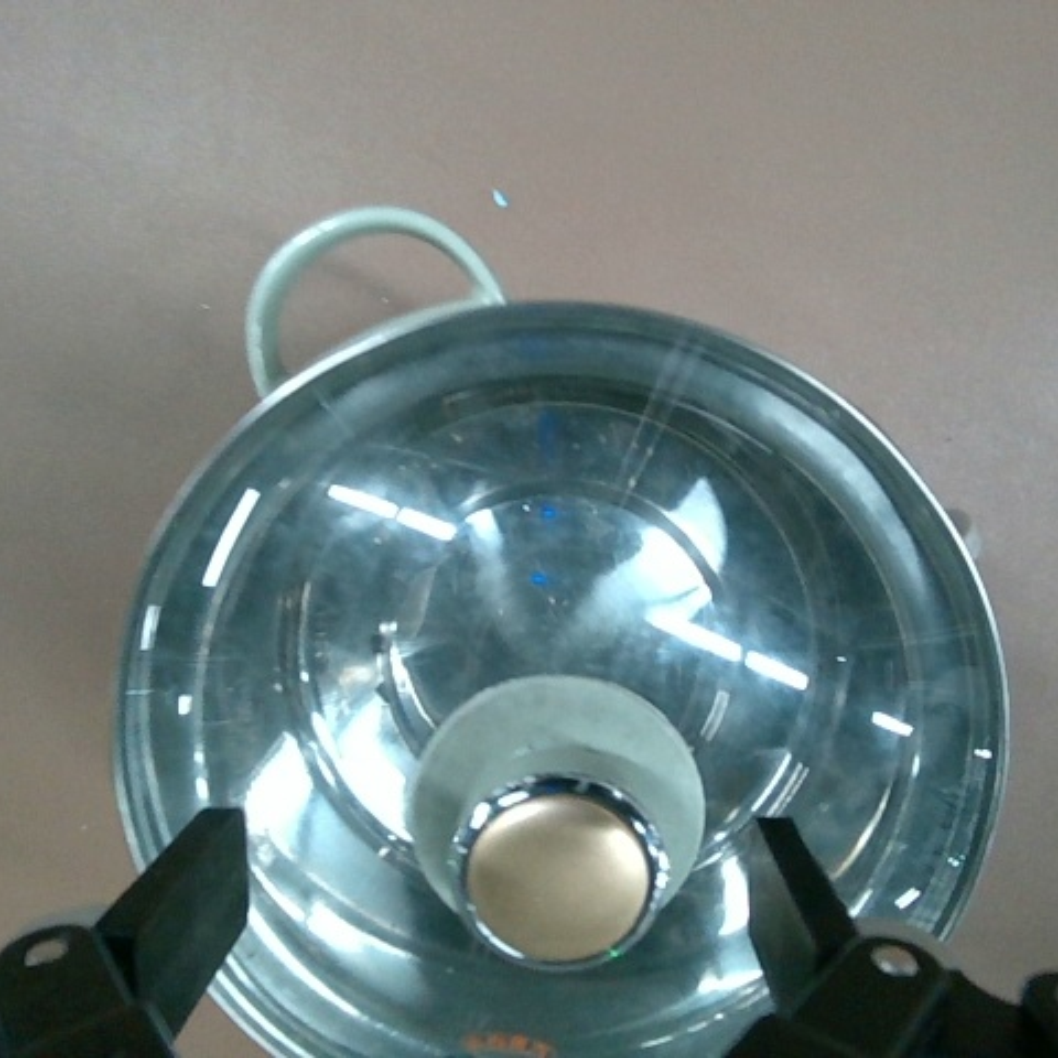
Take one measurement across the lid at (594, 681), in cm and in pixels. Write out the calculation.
True size: about 23.7 cm
Edge pixels: (122, 681), (1001, 681)
Size in pixels = 1001 - 122 = 879 px
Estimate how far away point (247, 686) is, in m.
0.248
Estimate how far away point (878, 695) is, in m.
0.258
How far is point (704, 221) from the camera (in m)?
0.337
